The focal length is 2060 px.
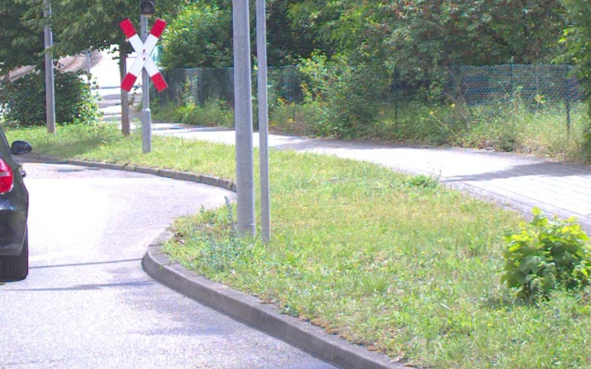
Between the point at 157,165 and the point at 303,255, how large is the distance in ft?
57.9

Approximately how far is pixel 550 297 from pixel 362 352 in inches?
49.1

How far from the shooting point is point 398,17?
36746 mm

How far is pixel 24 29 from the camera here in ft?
156

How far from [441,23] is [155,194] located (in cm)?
800

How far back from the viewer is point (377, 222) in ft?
64.2

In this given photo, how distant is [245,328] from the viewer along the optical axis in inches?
533

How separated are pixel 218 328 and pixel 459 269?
6.13 feet

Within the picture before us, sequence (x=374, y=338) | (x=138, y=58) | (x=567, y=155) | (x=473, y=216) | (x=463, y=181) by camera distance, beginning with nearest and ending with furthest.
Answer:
1. (x=374, y=338)
2. (x=473, y=216)
3. (x=463, y=181)
4. (x=567, y=155)
5. (x=138, y=58)

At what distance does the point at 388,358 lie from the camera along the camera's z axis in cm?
1131

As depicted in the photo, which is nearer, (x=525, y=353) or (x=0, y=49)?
(x=525, y=353)

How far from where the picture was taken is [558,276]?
12.0m

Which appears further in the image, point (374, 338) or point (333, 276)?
point (333, 276)

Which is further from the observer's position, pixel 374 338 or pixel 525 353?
pixel 374 338

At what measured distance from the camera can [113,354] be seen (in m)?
12.4

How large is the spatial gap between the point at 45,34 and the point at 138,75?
8.46 m

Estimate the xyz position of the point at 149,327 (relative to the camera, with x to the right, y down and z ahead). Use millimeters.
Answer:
(-980, 955, 13813)

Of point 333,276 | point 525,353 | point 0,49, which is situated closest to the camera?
point 525,353

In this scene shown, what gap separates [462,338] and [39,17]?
1440 inches

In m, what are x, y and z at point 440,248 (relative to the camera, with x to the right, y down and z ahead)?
(1.14, 0.50, 16.18)

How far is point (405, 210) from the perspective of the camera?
2111 cm

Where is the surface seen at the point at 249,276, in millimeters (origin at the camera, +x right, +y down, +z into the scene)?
(-346, 693, 15548)

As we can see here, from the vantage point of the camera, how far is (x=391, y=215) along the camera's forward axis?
2037 centimetres
